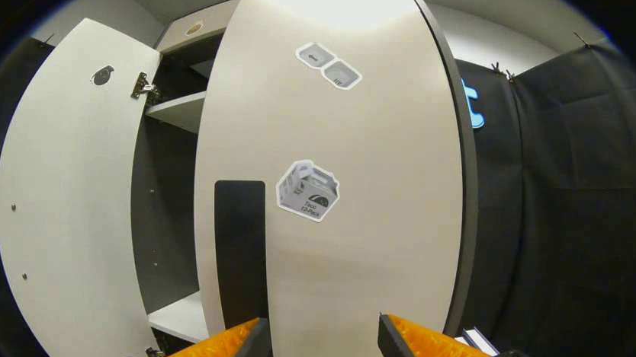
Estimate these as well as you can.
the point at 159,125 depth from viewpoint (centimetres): 41.1
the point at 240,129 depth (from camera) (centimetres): 25.4
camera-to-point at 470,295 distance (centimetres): 75.4
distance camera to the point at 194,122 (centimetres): 46.1
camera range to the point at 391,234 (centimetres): 23.0
